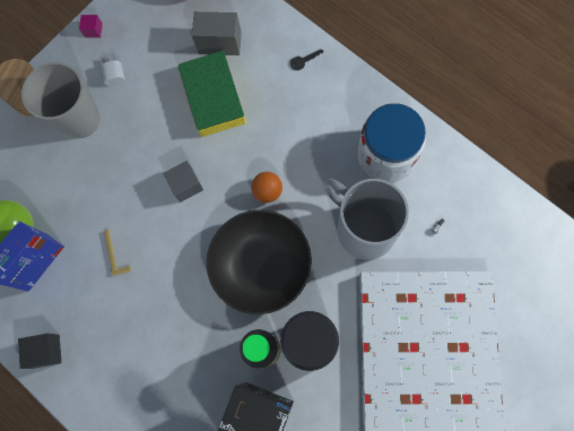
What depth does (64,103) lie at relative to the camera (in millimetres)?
891

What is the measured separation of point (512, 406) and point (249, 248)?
0.394 metres

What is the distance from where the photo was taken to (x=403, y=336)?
78.4 cm

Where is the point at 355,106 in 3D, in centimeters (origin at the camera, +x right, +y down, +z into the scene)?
(9.8, -15.6, 88.8)

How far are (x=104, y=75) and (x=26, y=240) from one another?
0.269 m

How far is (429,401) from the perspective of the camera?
76.5cm

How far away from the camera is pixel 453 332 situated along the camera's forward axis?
2.568 feet

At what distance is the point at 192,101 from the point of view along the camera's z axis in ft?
2.843

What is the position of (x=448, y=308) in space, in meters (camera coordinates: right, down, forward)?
(0.205, 0.118, 0.790)

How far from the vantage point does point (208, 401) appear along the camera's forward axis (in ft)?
2.643

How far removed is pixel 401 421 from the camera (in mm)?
762

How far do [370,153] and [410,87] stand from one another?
39.15 inches

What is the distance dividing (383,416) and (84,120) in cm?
54.9

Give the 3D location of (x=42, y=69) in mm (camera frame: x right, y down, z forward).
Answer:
(-321, -191, 816)

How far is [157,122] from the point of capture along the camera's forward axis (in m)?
0.897

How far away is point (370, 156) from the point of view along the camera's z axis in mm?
790

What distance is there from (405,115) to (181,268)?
0.359 metres
